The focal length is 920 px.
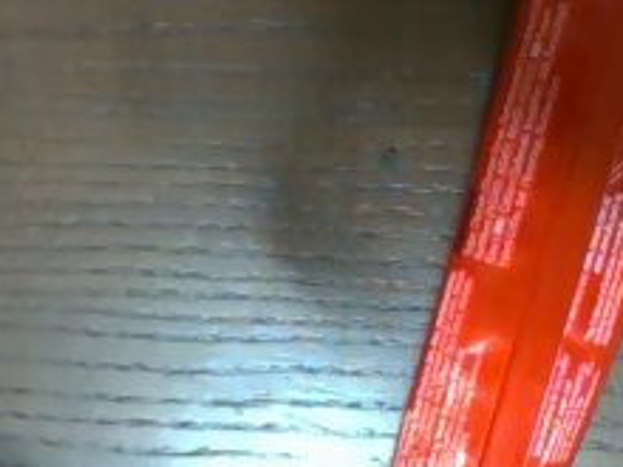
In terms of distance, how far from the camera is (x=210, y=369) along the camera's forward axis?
0.529 ft

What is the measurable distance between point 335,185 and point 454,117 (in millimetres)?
22

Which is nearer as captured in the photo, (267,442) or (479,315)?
(479,315)

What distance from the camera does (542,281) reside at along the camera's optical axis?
0.14 m

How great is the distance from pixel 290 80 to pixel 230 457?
6.6 centimetres

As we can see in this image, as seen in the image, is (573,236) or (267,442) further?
(267,442)

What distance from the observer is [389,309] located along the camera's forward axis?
0.15 meters

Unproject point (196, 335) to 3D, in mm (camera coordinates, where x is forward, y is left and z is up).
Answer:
(161, 19, -18)

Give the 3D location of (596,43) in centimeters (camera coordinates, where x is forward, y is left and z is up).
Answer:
(13.0, -4.1, 2.7)

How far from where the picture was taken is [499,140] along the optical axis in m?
0.14

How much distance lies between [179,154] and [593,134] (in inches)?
2.66

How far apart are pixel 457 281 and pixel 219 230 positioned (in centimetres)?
4.2

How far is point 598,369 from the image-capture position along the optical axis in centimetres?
13.8

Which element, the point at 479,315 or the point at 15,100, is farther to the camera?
the point at 15,100

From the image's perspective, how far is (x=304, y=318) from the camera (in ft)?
0.51

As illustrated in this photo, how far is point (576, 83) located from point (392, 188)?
3.5cm

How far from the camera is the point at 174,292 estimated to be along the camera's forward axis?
0.527 ft

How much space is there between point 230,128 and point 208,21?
0.02 metres

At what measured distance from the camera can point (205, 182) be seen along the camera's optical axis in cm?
15.7

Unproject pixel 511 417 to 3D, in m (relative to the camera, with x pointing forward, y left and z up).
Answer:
(0.139, -0.031, -0.029)

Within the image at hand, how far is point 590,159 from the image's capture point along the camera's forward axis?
13.3 centimetres
